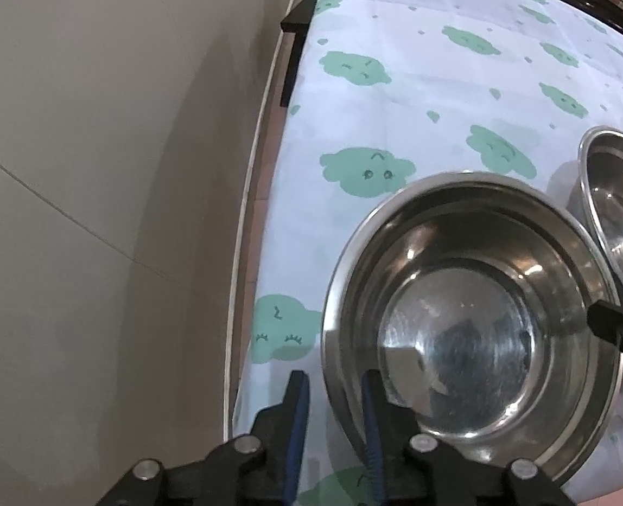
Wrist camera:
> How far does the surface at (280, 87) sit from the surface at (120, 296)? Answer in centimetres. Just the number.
120.2
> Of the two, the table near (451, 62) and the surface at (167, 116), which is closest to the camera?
table near (451, 62)
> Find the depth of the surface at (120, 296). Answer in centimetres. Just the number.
39.9
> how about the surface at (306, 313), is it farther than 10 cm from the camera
yes
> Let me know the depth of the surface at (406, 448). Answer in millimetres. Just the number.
70
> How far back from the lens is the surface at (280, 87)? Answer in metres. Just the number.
1.312
